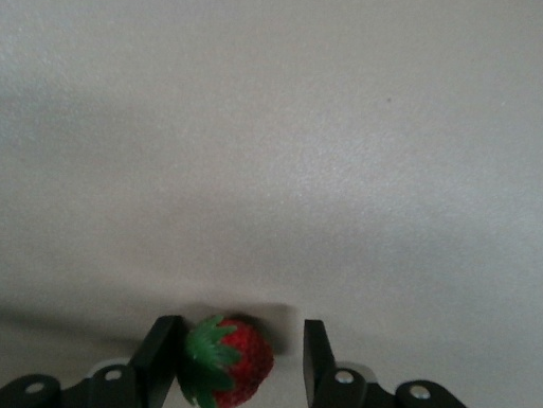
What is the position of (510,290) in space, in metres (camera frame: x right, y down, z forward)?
(0.106, 0.039, 0.183)

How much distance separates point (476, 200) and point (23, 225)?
174 mm

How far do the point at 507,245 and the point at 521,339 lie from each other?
46mm

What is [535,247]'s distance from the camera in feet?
0.602

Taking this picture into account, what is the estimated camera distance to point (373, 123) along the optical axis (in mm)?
159

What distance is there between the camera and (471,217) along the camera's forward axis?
0.174m

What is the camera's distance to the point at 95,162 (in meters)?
0.138

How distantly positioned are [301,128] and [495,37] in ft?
0.299

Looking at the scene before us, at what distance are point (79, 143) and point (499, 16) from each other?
169 millimetres

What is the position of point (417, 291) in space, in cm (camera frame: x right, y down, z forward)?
(6.1, 3.7, 17.2)

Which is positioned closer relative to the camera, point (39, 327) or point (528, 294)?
point (39, 327)

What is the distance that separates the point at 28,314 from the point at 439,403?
0.132 m

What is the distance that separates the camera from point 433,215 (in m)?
0.170

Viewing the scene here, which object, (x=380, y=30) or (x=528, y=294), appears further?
(x=528, y=294)

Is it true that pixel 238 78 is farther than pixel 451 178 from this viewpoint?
No

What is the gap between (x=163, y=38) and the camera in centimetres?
13.8

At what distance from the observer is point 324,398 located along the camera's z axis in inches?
4.11

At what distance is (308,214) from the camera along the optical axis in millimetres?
158

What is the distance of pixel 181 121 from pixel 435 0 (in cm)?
10.9

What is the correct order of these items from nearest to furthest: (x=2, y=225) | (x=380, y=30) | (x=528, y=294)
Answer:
1. (x=2, y=225)
2. (x=380, y=30)
3. (x=528, y=294)

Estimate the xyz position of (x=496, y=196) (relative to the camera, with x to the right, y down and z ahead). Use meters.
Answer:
(0.096, -0.003, 0.176)

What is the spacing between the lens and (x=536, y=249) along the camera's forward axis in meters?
0.184

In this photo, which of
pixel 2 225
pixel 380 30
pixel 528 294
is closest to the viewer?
pixel 2 225
